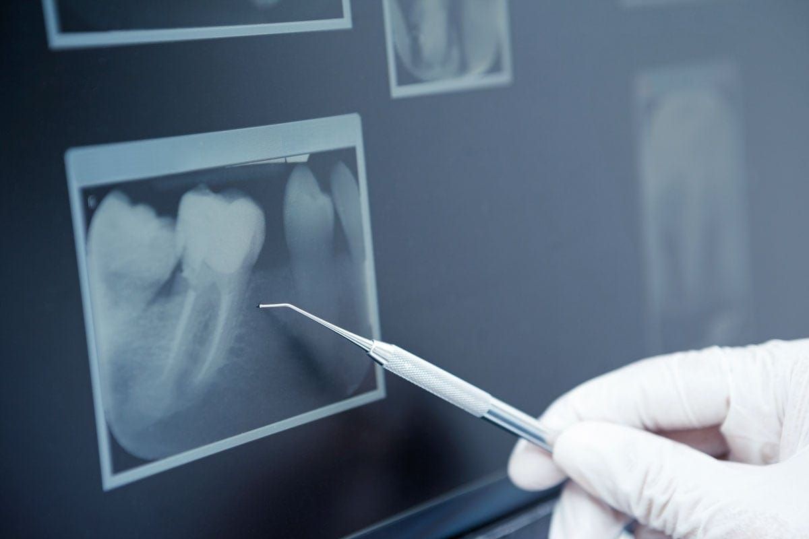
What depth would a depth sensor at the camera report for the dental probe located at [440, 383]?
32.3 centimeters

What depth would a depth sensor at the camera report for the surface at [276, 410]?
31.7 centimeters

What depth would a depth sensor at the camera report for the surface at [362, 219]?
33.1 centimeters

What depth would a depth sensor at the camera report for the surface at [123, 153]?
28.9 centimeters

